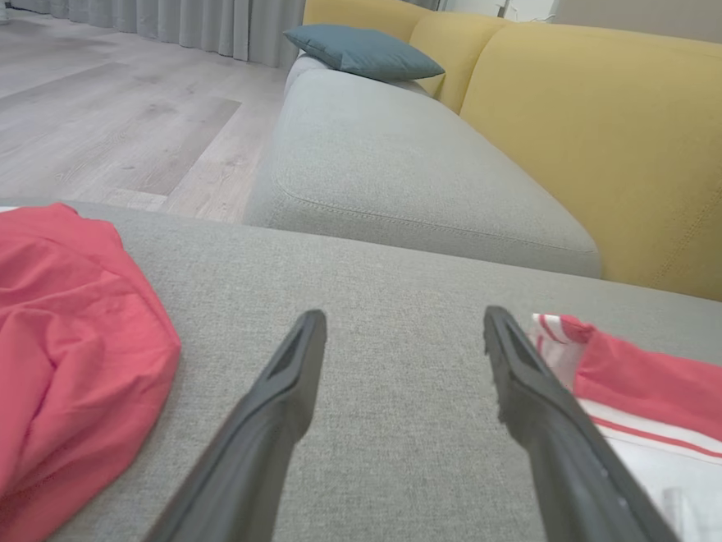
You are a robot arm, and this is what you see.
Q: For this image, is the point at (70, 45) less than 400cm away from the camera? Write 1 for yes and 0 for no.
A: 1
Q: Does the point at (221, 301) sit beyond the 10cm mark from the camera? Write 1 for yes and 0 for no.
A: 1
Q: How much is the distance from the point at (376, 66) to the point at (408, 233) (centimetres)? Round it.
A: 116cm.
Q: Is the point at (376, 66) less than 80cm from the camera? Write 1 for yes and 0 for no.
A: 0
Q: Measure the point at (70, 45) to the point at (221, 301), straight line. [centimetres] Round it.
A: 294cm.
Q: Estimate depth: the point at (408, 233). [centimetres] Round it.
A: 54cm.
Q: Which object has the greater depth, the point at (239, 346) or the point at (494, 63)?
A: The point at (494, 63).
